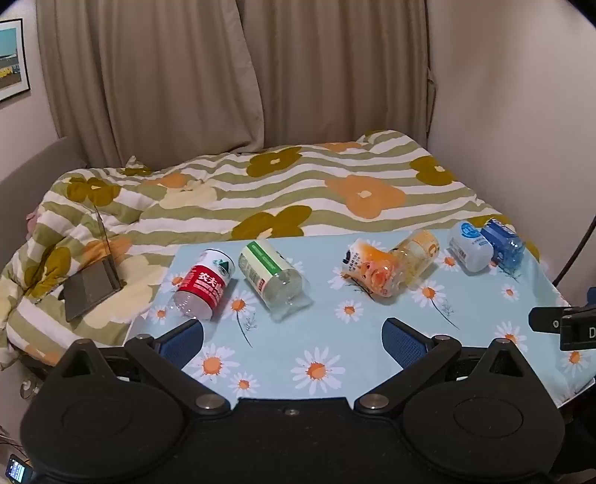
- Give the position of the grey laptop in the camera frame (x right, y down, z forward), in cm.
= (-64.2, 8.5, 71.7)
